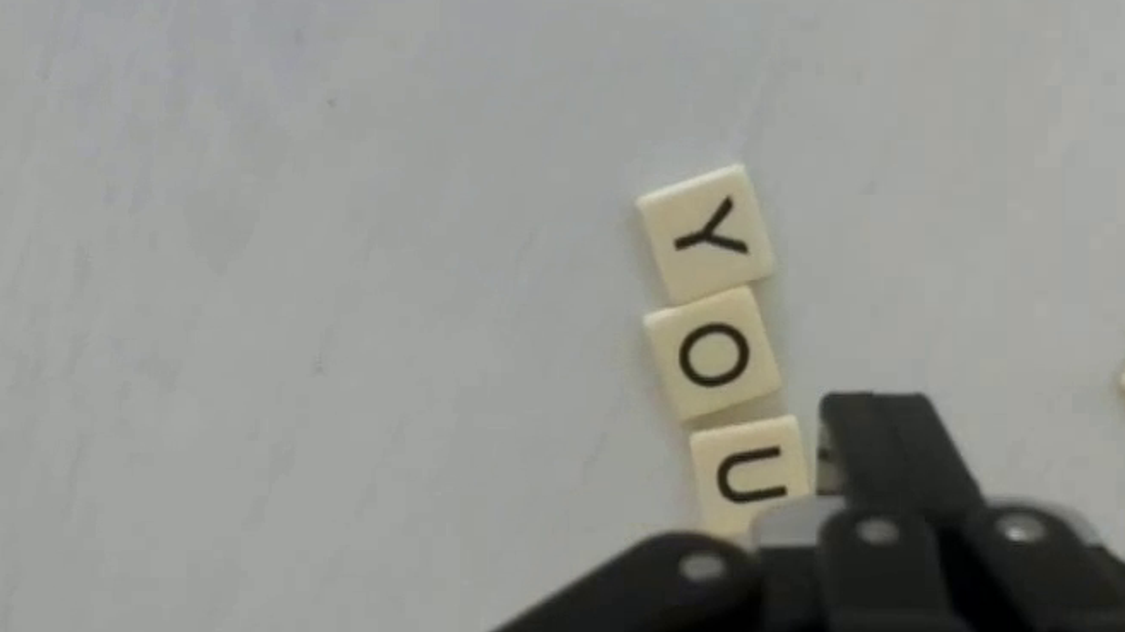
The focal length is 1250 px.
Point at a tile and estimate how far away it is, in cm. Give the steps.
Pixel: (700, 212)
Opposite edges: (690, 180), (725, 289)
Apparent span = √((725 − 690)² + (289 − 180)²) = 114 px
Actual span ≈ 1.9 cm
Distance from the camera = focal length × actual span ÷ apparent span = 1250 × 1.9 ÷ 114 = 20.8 cm
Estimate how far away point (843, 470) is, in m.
0.150
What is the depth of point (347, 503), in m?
0.211
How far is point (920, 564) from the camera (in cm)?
12.2
